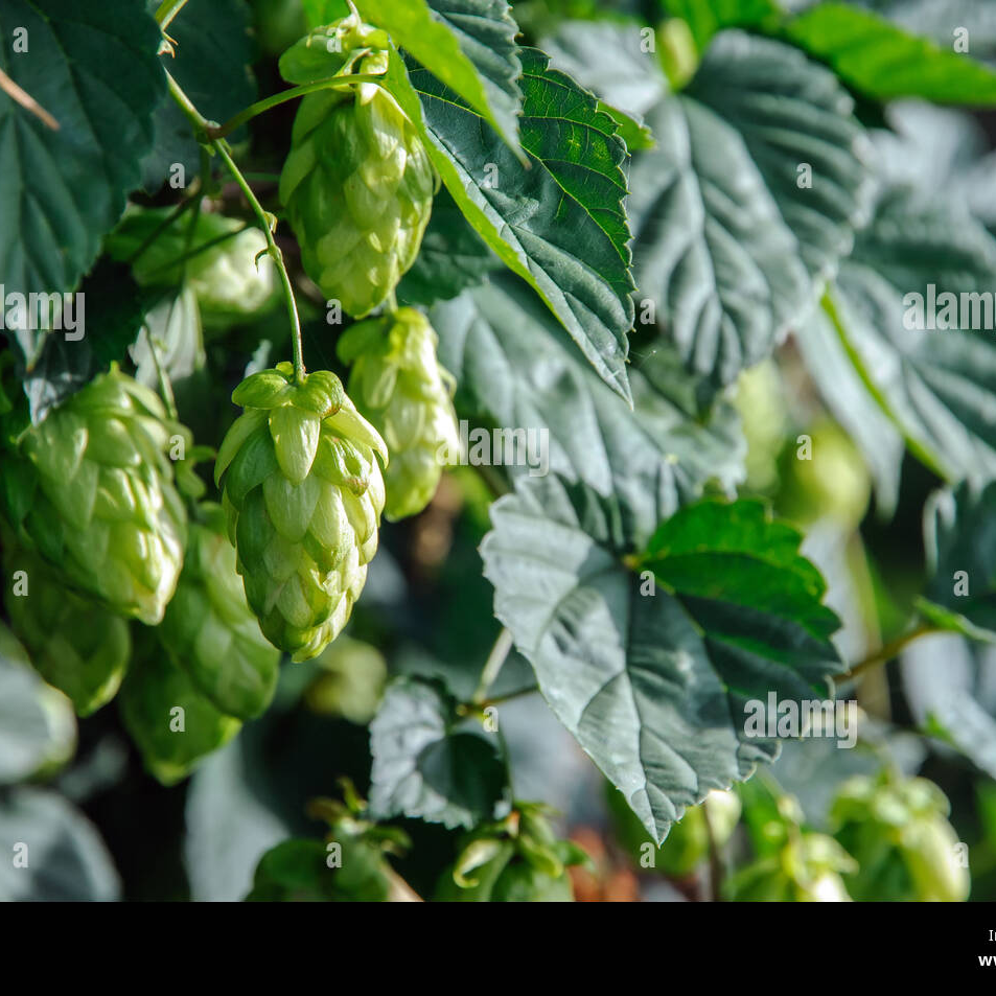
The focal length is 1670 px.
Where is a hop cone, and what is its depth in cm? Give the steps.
Pixel: (354, 171)
Edges: (338, 22), (368, 310)
Size in pixels = √((368 − 338)² + (310 − 22)²) = 290 px
Physical size ≈ 4.0 cm
Distance from the camera = focal length × physical size / size in pixels = 1670 × 4.0 / 290 = 23.0 cm
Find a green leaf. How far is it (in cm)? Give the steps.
Pixel: (659, 633)
Edges: (493, 506), (773, 745)
Size in pixels = √((773 − 493)² + (745 − 506)²) = 368 px
Physical size ≈ 6.3 cm
Distance from the camera = focal length × physical size / size in pixels = 1670 × 6.3 / 368 = 28.6 cm
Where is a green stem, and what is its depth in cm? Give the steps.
Pixel: (259, 215)
Edges: (169, 73), (302, 380)
Size in pixels = √((302 − 169)² + (380 − 73)²) = 335 px
Physical size ≈ 4.7 cm
Distance from the camera = focal length × physical size / size in pixels = 1670 × 4.7 / 335 = 23.4 cm
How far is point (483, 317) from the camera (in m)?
0.302
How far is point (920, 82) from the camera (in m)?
0.372
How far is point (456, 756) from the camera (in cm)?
29.3
